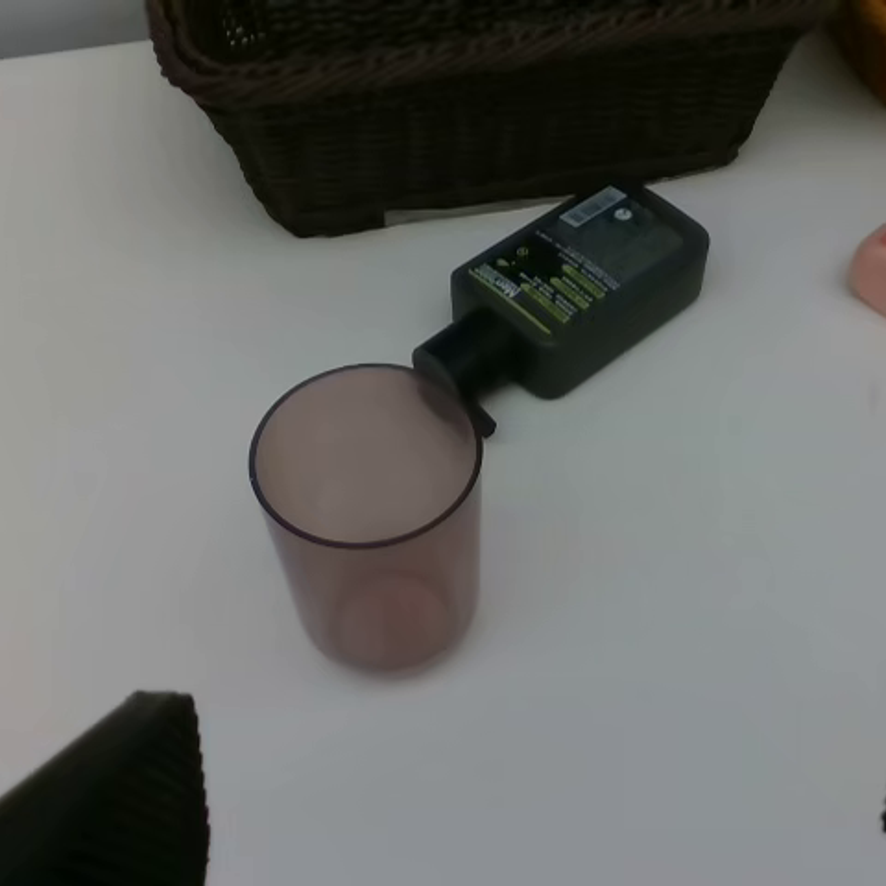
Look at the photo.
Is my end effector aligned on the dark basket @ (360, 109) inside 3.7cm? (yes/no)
no

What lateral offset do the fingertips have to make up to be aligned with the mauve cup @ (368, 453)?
left: 5.2cm

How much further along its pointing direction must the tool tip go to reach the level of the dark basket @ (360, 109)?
38.3cm

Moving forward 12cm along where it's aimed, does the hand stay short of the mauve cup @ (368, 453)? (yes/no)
yes

